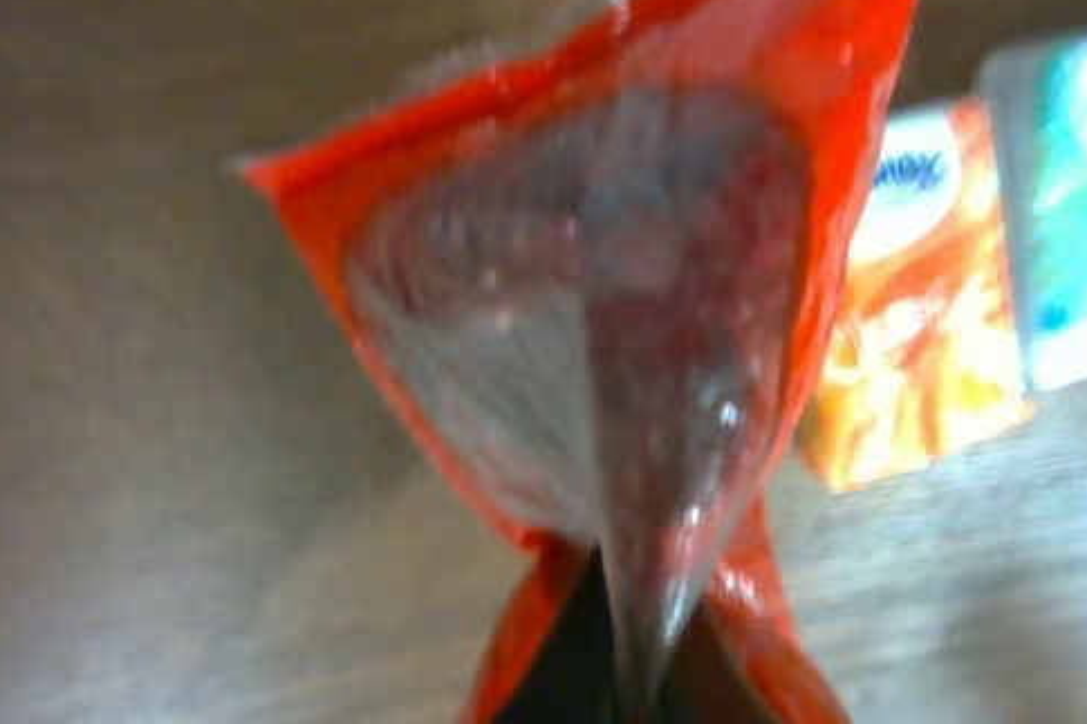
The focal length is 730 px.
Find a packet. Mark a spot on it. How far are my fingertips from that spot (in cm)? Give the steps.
Where the fingertips would meet: pixel (634, 580), depth ≈ 9.5 cm
Packet: pixel (920, 386), depth ≈ 16.6 cm
Forward = object depth - fingertip depth = 16.6 - 9.5 = 7.1 cm
Right of the fingertips ≈ 6.4 cm
Down from the fingertips ≈ -1.9 cm
Straight-line distance = √(forward² + right² + down²) = √(7.1² + 6.4² + (-1.9)²) = 9.7 cm
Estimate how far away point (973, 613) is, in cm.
21.5
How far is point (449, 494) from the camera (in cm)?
18.6
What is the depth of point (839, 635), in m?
0.21
